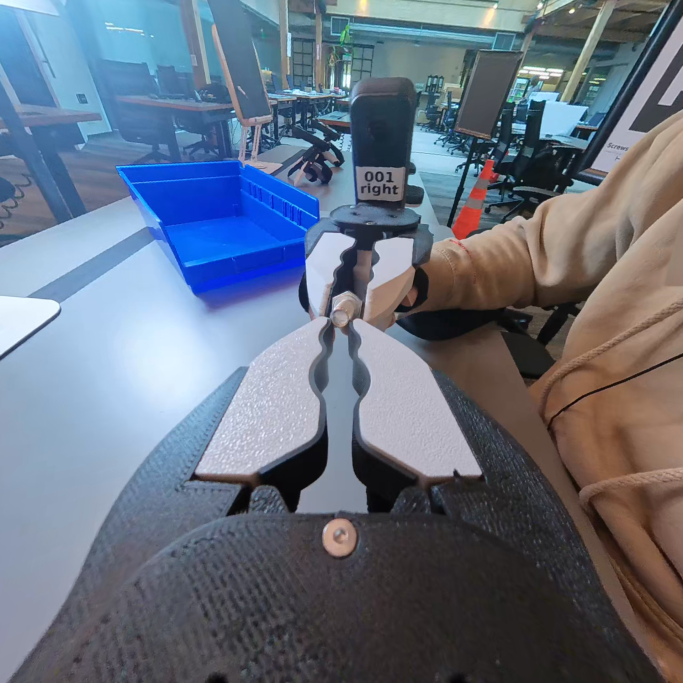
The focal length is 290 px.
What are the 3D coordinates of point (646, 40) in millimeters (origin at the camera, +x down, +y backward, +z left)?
(-5168, -4923, -5235)

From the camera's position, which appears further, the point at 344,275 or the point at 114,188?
the point at 114,188

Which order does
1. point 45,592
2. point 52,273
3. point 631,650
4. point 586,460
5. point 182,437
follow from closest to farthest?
point 631,650, point 182,437, point 45,592, point 586,460, point 52,273

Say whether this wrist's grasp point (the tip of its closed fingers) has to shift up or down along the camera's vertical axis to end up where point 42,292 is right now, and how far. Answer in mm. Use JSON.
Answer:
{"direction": "up", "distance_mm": 55}

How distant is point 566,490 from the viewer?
0.23 metres

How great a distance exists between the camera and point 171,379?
28.4 cm

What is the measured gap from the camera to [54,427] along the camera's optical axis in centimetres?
23.6

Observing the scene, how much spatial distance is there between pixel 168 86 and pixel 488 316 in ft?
15.62

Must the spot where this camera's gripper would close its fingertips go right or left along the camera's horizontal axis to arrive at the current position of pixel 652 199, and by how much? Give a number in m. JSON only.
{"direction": "right", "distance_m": 0.266}

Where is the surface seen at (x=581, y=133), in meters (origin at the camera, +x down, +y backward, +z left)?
(-2.847, -3.924, -3.281)

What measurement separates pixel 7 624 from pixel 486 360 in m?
0.42

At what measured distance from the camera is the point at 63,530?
7.28 inches

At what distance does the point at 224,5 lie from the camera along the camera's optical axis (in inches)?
34.05

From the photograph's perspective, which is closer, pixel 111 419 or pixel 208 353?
pixel 111 419

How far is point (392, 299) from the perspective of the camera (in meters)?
0.16

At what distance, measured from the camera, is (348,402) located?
280mm

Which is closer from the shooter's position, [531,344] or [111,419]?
[111,419]

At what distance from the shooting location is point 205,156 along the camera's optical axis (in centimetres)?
396.2

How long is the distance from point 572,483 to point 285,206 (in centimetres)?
51.8

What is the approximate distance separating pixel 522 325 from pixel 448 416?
182.8 centimetres

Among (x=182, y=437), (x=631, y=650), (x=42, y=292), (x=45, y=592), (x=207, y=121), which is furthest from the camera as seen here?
(x=207, y=121)

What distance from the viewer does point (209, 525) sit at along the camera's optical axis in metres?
0.06

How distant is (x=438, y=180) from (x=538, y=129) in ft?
4.41

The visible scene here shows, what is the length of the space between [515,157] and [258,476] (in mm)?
4116

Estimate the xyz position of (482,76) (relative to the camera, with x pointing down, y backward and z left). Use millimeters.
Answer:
(-1274, -1379, -680)

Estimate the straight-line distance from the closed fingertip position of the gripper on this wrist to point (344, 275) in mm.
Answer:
69

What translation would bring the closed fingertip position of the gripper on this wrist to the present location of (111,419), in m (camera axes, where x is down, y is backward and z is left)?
(0.076, -0.101, 0.196)
